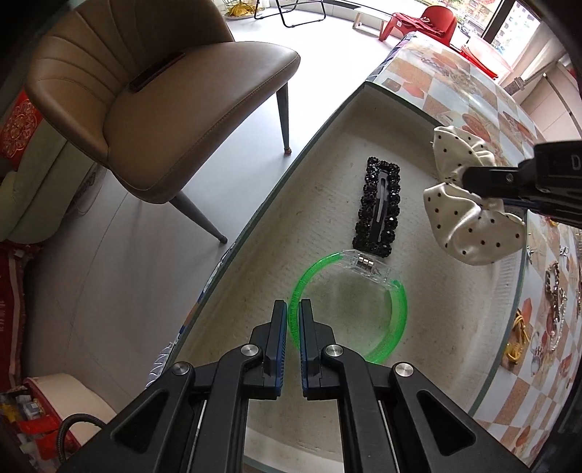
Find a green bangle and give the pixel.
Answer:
[397, 320]

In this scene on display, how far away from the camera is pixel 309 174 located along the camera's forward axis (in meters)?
0.156

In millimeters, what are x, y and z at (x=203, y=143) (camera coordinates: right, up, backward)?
(-153, 178, -329)

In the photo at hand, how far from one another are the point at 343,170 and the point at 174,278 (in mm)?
735

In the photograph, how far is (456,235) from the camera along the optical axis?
0.338ft

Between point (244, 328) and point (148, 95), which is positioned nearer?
point (244, 328)

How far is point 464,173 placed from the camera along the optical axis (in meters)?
0.110

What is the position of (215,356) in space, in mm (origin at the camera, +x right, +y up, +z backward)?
(-53, -73, -133)

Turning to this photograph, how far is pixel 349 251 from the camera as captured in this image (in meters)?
0.146

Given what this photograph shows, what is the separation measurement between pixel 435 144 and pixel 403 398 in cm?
15.6

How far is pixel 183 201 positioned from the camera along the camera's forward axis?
0.425 meters

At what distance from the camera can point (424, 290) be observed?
0.144 metres

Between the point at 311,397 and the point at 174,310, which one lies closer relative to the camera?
the point at 311,397

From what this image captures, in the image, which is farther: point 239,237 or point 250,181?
point 250,181

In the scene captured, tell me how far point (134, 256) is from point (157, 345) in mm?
353

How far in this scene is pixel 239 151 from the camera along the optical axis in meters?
0.808

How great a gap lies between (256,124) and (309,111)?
9.69 inches

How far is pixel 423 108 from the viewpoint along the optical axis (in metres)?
0.191
